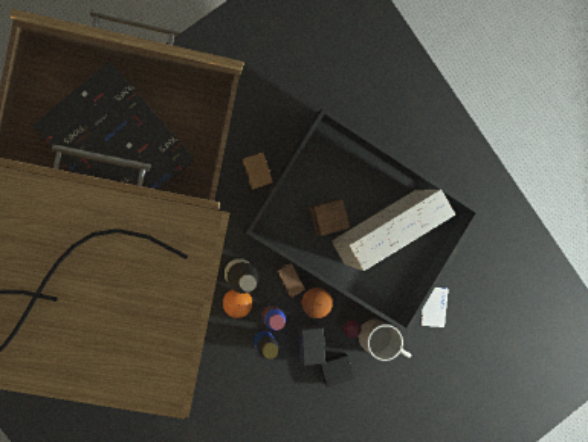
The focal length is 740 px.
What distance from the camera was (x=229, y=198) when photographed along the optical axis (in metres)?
1.57

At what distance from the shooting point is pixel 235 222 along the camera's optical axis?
1.57 m

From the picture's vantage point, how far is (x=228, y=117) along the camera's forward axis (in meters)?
1.18

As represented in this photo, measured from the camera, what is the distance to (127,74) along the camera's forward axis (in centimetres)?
121.9

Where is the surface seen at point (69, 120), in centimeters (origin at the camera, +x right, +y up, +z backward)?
(-35.0, 15.7, -114.7)

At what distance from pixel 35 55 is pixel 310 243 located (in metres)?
0.68

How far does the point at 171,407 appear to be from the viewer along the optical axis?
1047mm

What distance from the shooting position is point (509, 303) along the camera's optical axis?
1.68 metres

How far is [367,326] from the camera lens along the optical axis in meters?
1.59

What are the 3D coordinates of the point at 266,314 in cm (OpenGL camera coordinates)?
(-5.7, -19.1, -151.6)

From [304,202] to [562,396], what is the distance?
740 mm

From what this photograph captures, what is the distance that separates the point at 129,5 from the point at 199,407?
1.22 meters

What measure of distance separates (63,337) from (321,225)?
656 millimetres

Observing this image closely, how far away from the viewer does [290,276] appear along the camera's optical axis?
1.56 metres

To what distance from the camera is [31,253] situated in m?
1.01

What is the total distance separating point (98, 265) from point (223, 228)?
18.2 cm

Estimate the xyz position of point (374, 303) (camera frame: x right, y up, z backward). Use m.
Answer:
(0.176, -0.180, -1.621)
